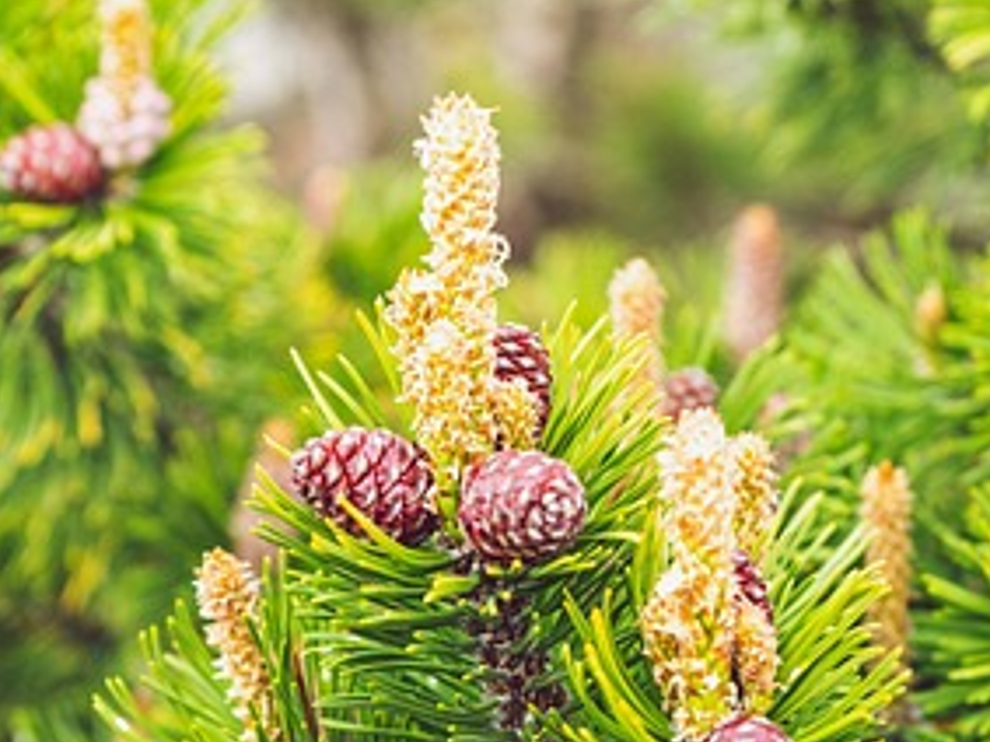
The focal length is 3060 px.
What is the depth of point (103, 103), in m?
0.68
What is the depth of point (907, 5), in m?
0.78
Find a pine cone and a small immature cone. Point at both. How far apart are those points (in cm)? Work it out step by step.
Pine cone: at (369, 481), depth ≈ 52.7 cm
Small immature cone: at (460, 299), depth ≈ 51.6 cm
Offset across the image ≈ 3.5 cm
Depth offset = 52.7 - 51.6 = 1.1 cm
Distance = √(offset across the image² + depth offset²) = √(3.5² + 1.1²) = 3.7 cm
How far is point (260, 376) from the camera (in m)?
0.76
